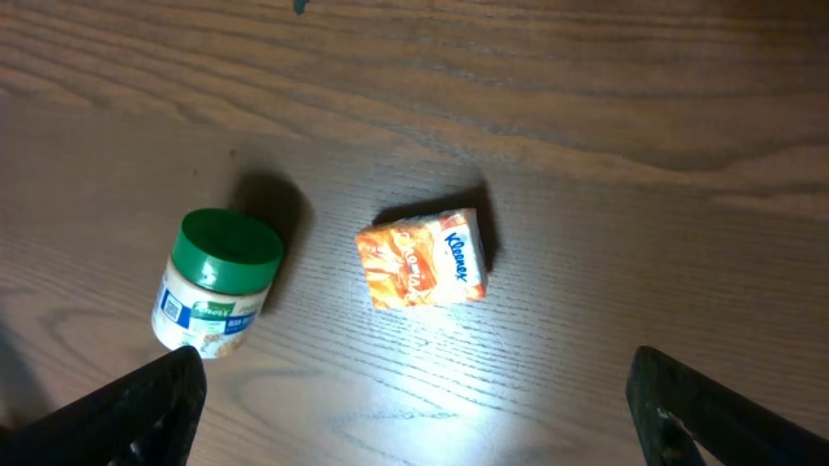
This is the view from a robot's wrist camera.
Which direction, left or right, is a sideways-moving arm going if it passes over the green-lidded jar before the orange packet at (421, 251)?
Right.
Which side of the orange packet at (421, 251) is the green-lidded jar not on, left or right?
Right.
